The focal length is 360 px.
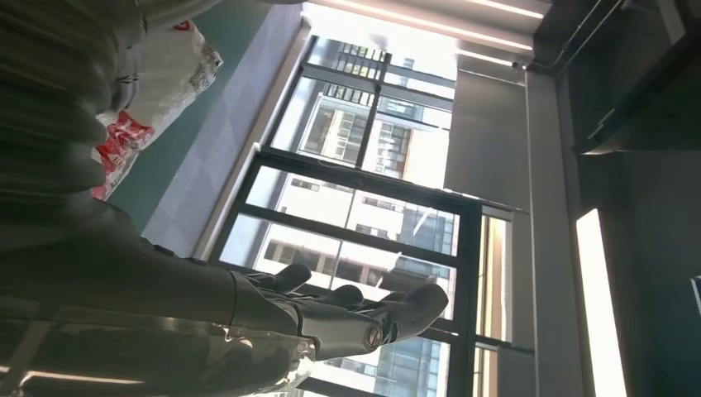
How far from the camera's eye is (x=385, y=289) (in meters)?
2.62
